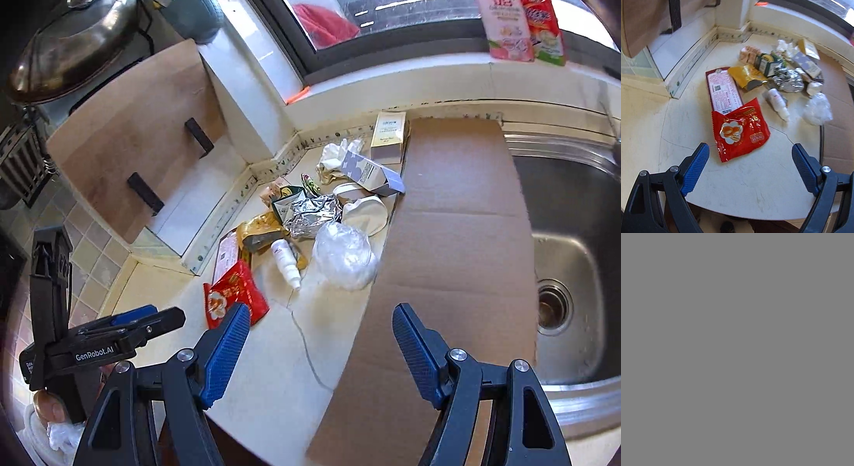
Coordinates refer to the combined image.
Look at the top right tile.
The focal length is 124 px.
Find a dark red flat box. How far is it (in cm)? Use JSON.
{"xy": [722, 90], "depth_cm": 22.9}
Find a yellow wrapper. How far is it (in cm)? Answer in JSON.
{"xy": [747, 77], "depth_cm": 23.4}
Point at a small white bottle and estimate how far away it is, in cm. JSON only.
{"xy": [777, 101], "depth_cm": 23.8}
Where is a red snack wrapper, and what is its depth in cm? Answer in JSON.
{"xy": [740, 131], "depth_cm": 19.5}
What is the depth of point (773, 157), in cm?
20.8
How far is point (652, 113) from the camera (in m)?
0.205
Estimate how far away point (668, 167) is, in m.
0.167
